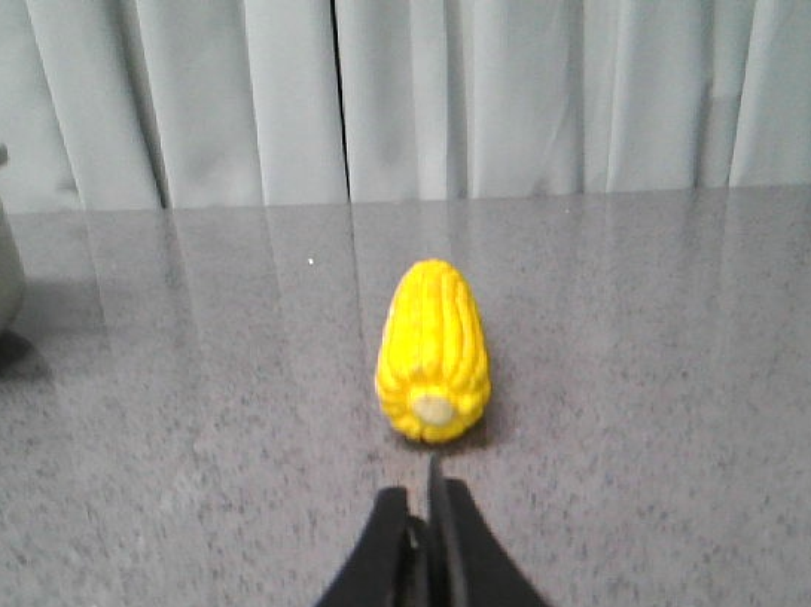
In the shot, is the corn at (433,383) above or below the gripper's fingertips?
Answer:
Above
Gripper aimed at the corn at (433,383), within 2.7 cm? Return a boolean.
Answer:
False
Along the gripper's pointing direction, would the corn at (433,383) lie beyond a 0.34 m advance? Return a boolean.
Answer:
False
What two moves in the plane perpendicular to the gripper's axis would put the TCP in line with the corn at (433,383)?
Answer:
Right: 0.5 cm, down: 5.4 cm
